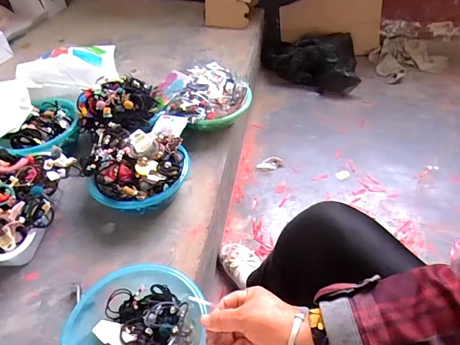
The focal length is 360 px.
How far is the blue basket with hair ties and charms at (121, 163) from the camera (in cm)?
82.6
